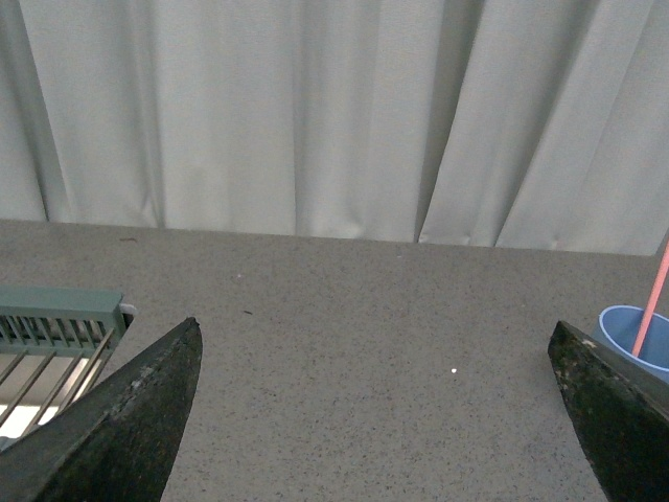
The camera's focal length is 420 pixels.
**If you measured straight from pixel 626,172 to pixel 259,144 with a ruler, what would you get? [centimeters] Tell me briefly.**
Estimated: 54 centimetres.

**Distance between pixel 45,146 and pixel 419,283 please
[centimeters] Tell me briefly.**
It comes to 59 centimetres.

**Checking: how far is pixel 626,172 from my camera right now? [centimeters] Tell me briefly.**
Approximately 60 centimetres.

**Which is the closer of the two, pixel 478,459 or pixel 45,146? Tell me briefly.**
Pixel 478,459 sits closer.

